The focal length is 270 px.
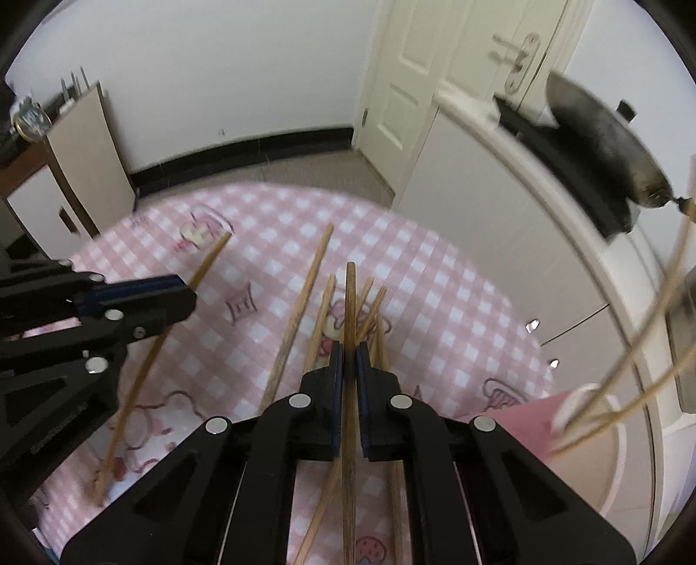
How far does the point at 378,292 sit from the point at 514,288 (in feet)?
0.821

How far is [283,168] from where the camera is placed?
1331mm

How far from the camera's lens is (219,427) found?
6.4 cm

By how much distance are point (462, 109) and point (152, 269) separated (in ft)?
1.451

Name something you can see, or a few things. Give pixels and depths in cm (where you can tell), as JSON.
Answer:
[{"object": "low cabinet", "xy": [74, 174]}, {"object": "darker chopstick", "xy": [349, 300]}, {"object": "pink holder", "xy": [522, 417], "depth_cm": 9.1}]

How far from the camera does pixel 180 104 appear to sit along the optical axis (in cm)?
90.6

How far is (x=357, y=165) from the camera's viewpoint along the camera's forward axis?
56.77 inches

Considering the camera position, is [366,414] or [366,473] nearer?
[366,414]

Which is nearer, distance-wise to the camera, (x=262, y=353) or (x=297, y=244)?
(x=262, y=353)

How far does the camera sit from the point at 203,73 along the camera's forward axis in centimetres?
83.2

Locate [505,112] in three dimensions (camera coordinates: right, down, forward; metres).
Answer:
(0.235, -0.254, 0.287)

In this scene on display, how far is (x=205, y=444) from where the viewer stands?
56 mm

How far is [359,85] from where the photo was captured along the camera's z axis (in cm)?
122.9

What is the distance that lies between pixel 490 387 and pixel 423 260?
0.124 metres

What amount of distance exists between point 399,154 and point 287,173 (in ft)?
1.941

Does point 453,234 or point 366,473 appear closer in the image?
point 366,473

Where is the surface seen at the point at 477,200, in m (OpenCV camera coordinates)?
(0.193, -0.123, 0.352)

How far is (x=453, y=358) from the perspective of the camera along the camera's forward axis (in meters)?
0.189
